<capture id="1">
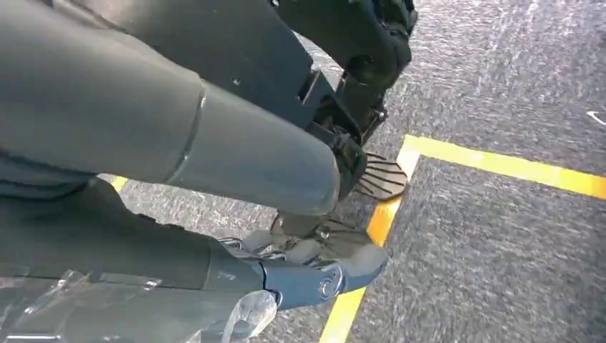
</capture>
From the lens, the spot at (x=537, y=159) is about 66.6 centimetres away.
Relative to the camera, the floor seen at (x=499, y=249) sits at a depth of 62.2 centimetres.
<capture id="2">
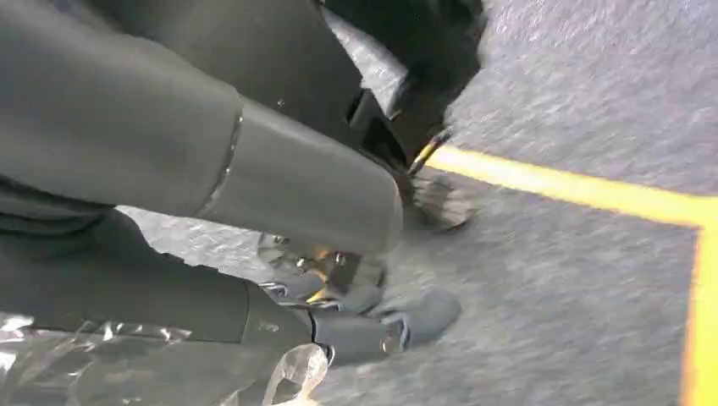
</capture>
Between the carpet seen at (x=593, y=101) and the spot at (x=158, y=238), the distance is 96.2 centimetres.
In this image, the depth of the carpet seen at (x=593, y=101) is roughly 72.4 centimetres.
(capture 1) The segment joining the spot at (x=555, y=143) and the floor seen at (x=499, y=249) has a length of 27.2 centimetres.
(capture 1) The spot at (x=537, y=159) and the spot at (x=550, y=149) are 3.6 centimetres apart.
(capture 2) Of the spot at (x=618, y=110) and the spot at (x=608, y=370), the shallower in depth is the spot at (x=608, y=370).
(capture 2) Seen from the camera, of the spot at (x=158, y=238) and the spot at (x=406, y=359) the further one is the spot at (x=158, y=238).
